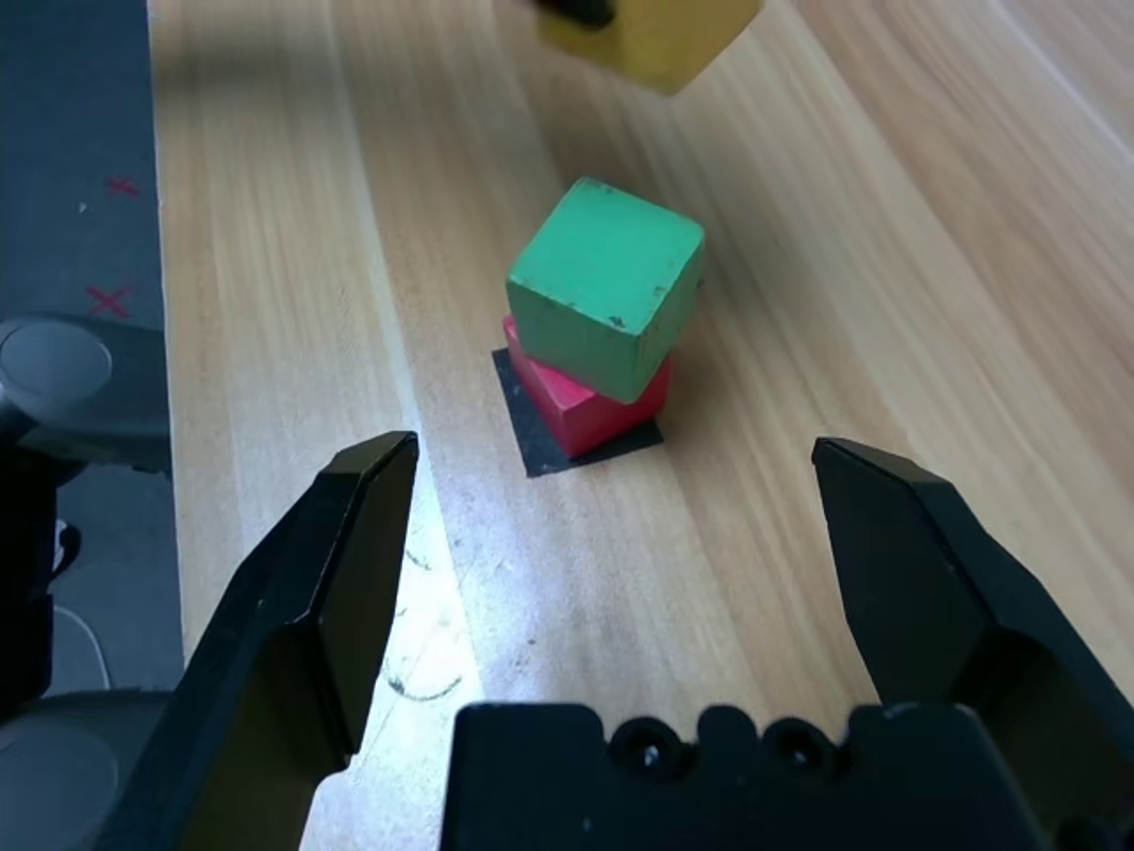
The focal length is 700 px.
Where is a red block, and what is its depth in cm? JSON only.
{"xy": [580, 417], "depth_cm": 21.9}
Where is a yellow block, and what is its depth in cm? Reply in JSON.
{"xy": [660, 43], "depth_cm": 15.2}
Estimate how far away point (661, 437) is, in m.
0.245
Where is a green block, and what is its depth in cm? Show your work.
Pixel: (605, 282)
Edges: (559, 369), (647, 203)
Apparent size = sqrt((647 - 559)^2 + (369 - 203)^2) = 188 px
Physical size ≈ 5.3 cm
Distance from the camera = focal length * physical size / apparent size = 700 * 5.3 / 188 = 19.7 cm
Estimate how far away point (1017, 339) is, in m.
0.252
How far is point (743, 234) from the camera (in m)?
0.281
